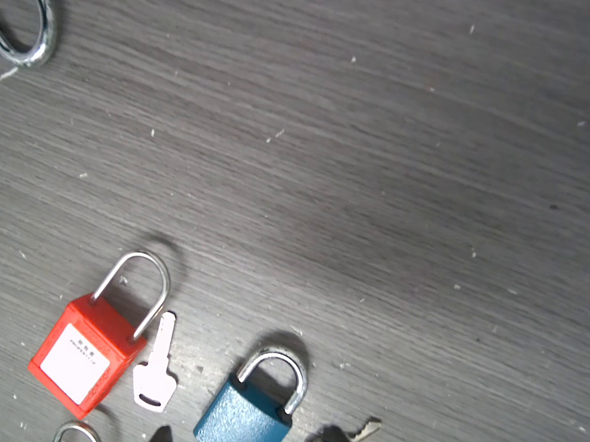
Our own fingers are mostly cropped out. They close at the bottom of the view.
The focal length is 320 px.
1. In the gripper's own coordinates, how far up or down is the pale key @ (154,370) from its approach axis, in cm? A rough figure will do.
down: 4 cm
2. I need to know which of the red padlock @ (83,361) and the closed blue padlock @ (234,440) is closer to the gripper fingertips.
the closed blue padlock
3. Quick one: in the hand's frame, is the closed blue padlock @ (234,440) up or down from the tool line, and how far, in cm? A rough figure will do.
down: 6 cm
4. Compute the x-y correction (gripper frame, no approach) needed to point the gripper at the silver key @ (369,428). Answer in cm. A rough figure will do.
right: 6 cm; down: 5 cm
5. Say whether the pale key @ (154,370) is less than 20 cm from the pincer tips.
yes
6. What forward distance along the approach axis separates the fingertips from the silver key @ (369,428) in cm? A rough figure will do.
about 4 cm
